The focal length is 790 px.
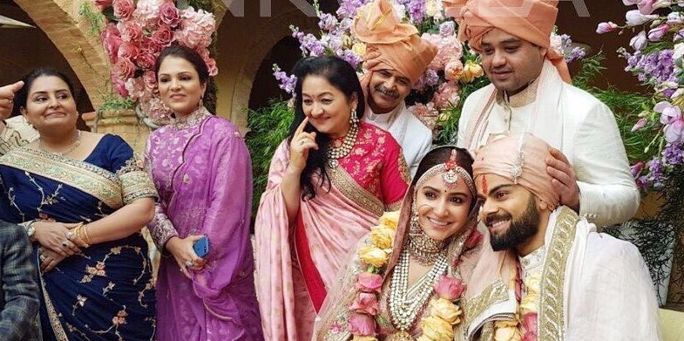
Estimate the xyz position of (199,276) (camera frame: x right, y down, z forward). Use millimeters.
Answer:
(-582, 432, 3222)

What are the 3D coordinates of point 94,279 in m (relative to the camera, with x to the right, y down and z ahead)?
(-0.97, 0.43, 3.08)

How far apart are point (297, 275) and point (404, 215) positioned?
2.06 ft

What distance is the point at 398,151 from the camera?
3.21 meters

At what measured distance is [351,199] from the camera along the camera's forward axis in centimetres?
314

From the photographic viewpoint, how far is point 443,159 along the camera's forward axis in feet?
9.17

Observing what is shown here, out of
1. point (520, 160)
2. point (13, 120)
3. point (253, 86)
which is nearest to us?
point (520, 160)

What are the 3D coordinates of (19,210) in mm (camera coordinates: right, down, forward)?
(-1260, 157, 3061)

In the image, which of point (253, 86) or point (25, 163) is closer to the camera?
point (25, 163)

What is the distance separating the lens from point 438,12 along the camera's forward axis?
12.1 feet

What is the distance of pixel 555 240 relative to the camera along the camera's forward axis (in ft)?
8.04

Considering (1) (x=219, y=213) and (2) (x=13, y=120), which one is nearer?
(1) (x=219, y=213)

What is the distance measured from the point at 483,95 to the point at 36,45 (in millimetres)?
8264

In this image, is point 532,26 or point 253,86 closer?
point 532,26

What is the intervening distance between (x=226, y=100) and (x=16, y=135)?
538cm

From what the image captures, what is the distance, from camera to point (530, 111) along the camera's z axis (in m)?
3.03

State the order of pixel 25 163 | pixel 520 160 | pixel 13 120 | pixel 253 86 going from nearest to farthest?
1. pixel 520 160
2. pixel 25 163
3. pixel 13 120
4. pixel 253 86

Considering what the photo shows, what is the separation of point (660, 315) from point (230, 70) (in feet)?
22.3

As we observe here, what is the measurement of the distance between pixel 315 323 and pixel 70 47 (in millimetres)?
4230

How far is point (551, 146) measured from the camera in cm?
274

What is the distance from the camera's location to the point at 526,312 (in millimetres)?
2467

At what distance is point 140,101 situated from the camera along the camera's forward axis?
409 centimetres

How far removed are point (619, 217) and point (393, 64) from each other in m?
1.12
